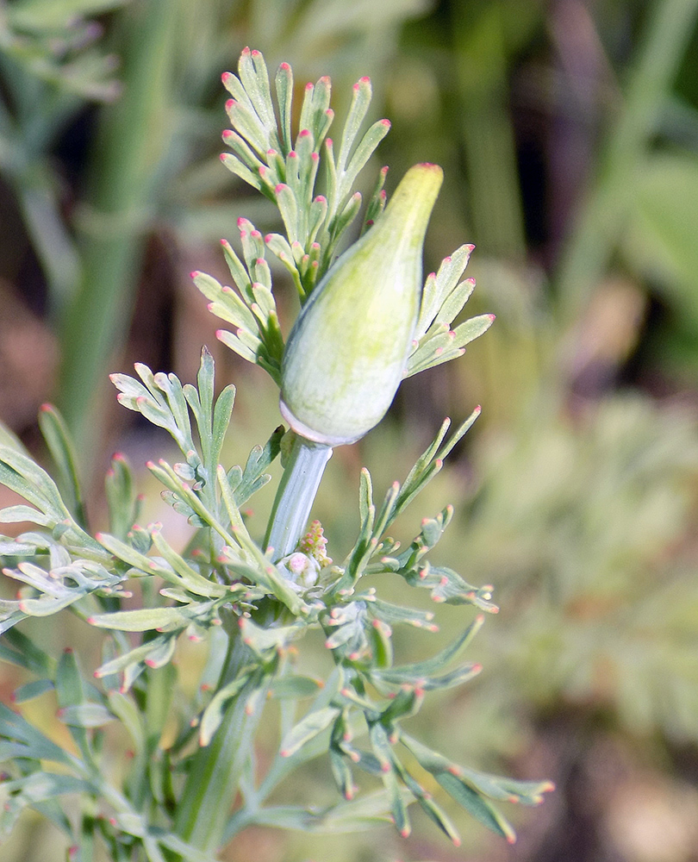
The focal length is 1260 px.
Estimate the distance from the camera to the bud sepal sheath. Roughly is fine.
The scene depth at the bud sepal sheath is 5 inches.

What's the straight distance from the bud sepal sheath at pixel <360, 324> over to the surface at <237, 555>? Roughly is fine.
The distance from the bud sepal sheath at pixel <360, 324> to the surface at <237, 555> is 1 inch.

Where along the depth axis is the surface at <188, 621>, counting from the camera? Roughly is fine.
The surface at <188, 621> is at a depth of 5 inches.

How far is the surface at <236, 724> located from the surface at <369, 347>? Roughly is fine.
As the crow flies, the surface at <236, 724> to the surface at <369, 347> is 2 inches.

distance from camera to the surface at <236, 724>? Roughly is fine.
The surface at <236, 724> has a depth from the camera of 6 inches.

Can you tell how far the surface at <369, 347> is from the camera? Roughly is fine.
The distance from the camera to the surface at <369, 347> is 5 inches.

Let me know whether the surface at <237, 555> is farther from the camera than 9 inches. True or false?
false

